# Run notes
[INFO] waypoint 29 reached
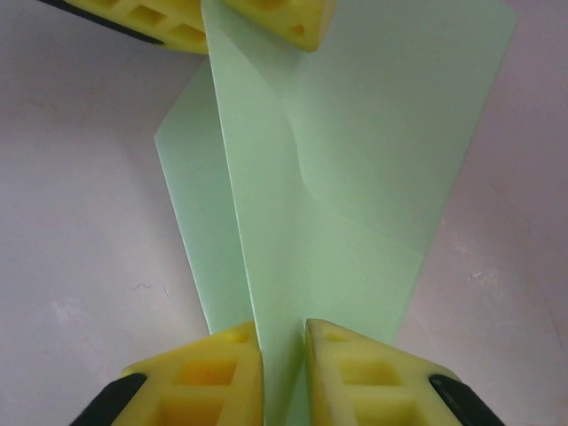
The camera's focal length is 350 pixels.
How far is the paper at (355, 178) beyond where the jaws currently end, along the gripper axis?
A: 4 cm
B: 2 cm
A: 4 cm
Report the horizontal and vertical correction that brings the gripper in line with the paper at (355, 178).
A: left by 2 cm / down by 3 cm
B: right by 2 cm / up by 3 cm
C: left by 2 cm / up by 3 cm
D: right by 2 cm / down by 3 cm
B: right by 2 cm / up by 3 cm
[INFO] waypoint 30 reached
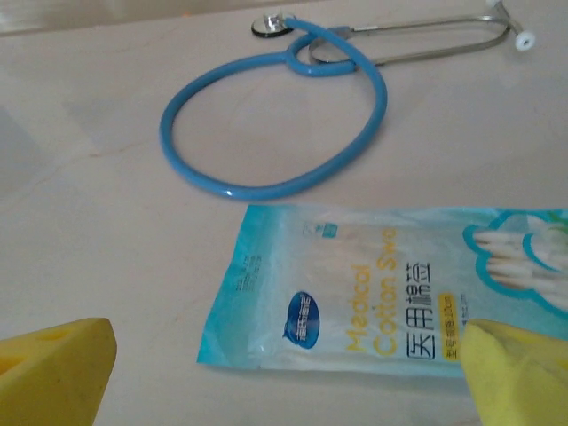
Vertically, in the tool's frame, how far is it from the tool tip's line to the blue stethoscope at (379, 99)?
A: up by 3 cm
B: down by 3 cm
A: up by 3 cm
